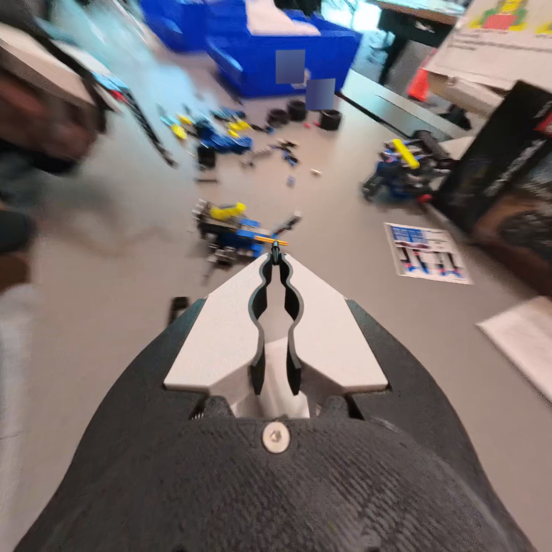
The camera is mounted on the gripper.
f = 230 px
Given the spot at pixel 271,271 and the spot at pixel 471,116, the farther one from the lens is the spot at pixel 471,116.
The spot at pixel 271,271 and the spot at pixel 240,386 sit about 7 centimeters from each other.
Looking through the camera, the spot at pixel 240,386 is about 7 centimeters away.
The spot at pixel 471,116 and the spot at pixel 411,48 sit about 255 centimeters from each other.
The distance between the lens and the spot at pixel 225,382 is 6 centimeters.
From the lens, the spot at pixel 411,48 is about 201 centimeters away.
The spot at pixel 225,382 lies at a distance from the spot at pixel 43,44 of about 30 centimeters.
